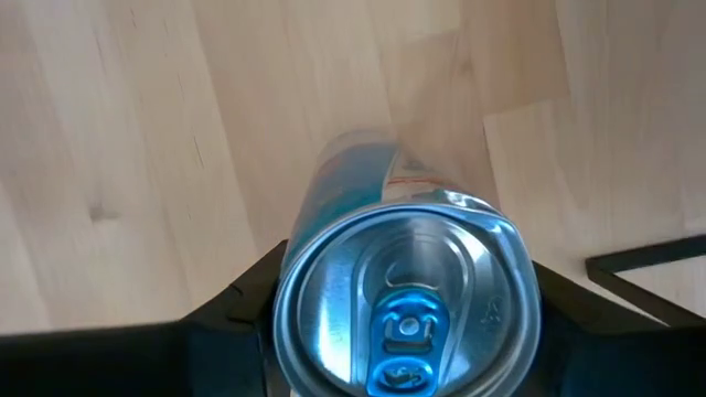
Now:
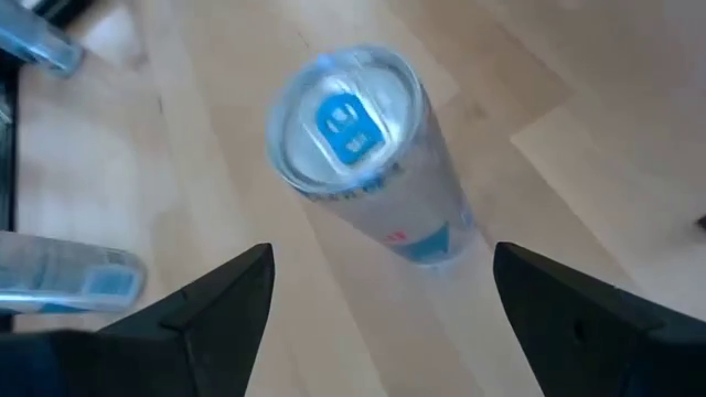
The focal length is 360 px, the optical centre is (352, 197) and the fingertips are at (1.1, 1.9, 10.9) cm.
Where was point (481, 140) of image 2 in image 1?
[454, 106]
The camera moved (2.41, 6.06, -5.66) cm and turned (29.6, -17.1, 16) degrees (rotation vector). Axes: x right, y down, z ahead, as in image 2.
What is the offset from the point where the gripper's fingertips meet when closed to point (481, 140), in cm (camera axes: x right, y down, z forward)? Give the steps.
In image 1: (454, 106)
Lens distortion: small
With the camera's turn undone = (454, 106) rotated by (-29.6, 17.1, -16) degrees = (576, 251)
Disparity in y = 251 - 140 = 111 px
Pixels from centre = 251 - 197 = 54 px
Depth = (focal length * move down - pixels from centre * move ahead) / disparity = (360 * 6.06 - 54 * (-5.66)) / 111 = (2181.6 - (-305.64)) / 111 = 2487.24 / 111 = 22.4 cm
Right of the camera = (x - centre x) * depth / focal length = (481 - 352) * 22.4 / 360 = 8.0 cm
Down from the camera = (y - centre y) * depth / focal length = (140 - 197) * 22.4 / 360 = -3.5 cm
Offset = (right, down, depth) - fingertips = (8.0, -3.5, 22.4) - (1.1, 1.9, 10.9) = (6.9, -5.4, 11.5) cm
Between the fingers? no
